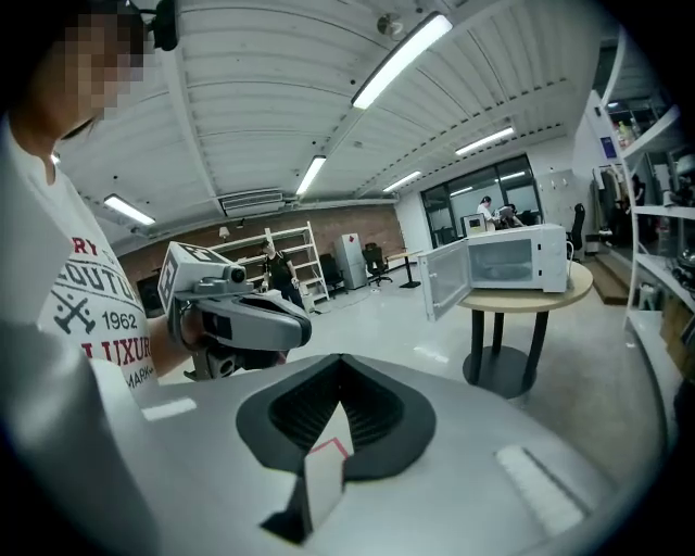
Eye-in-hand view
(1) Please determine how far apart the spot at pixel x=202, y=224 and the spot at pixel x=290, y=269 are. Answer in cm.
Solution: 278
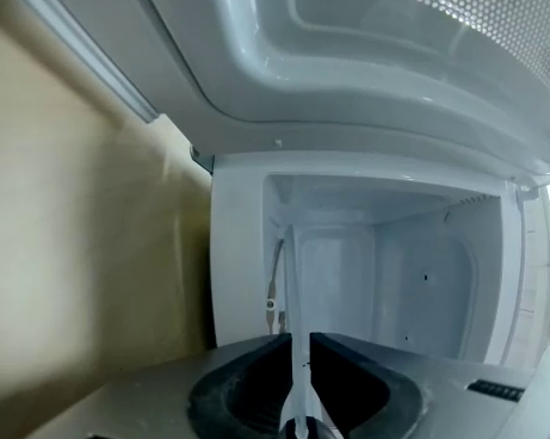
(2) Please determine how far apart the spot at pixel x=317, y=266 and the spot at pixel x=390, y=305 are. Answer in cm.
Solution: 17
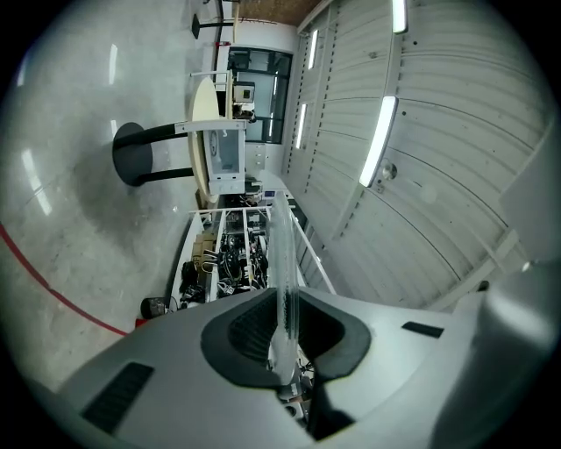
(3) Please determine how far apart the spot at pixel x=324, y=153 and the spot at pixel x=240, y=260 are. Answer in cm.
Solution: 309
